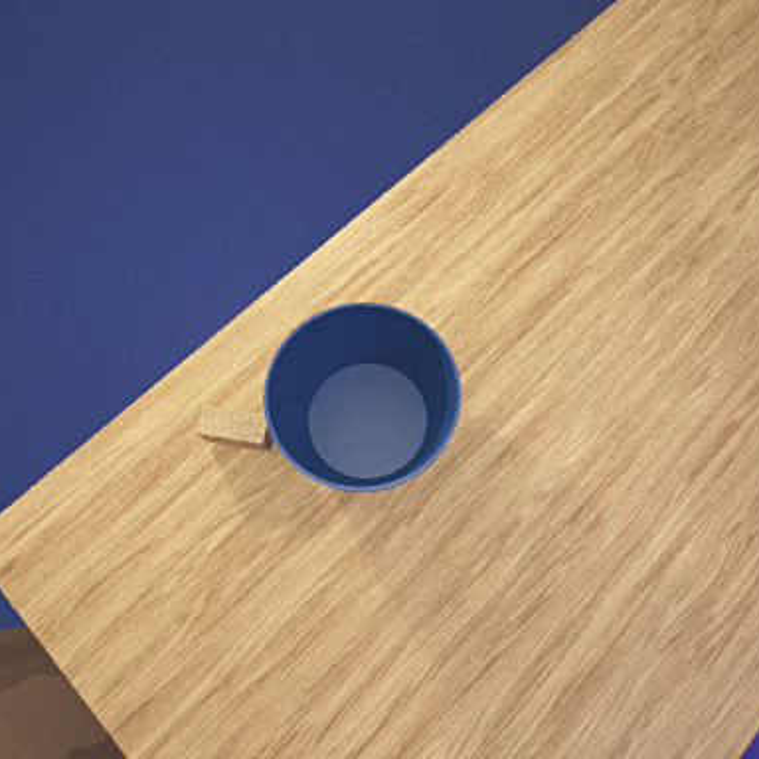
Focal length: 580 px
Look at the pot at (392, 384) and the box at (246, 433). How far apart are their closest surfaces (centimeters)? 1.6 cm.
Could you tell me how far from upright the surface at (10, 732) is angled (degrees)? 0 degrees.
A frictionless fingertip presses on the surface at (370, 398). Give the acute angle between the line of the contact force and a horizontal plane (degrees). 90 degrees.
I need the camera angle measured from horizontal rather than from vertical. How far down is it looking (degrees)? 71 degrees.
